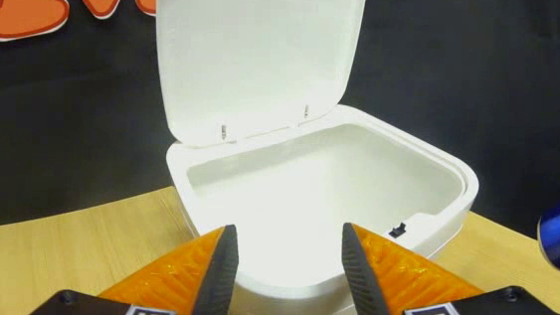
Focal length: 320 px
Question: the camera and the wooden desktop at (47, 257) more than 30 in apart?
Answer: No.

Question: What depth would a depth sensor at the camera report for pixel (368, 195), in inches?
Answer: 13.8 in.

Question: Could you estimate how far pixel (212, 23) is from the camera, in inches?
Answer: 8.2 in, roughly.

